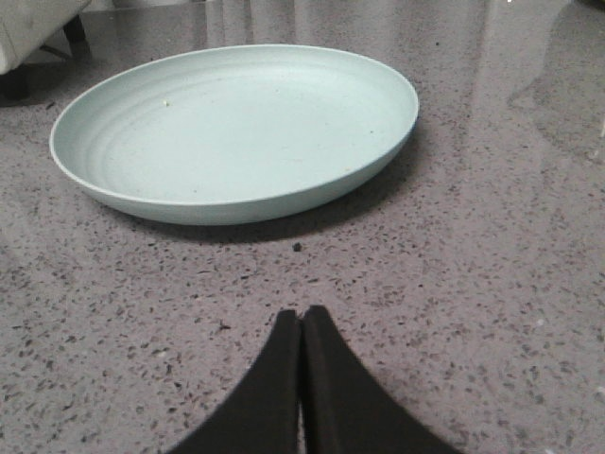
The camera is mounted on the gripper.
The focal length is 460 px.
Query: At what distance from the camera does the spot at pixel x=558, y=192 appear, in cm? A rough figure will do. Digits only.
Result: 23
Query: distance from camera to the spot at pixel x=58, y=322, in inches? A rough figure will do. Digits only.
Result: 7
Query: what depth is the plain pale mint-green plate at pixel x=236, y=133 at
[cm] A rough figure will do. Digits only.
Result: 29
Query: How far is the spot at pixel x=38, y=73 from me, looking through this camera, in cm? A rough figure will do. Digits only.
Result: 40
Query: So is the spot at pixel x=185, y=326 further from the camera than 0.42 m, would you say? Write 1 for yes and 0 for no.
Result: 0
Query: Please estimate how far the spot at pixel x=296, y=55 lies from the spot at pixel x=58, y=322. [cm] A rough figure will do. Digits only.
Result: 24
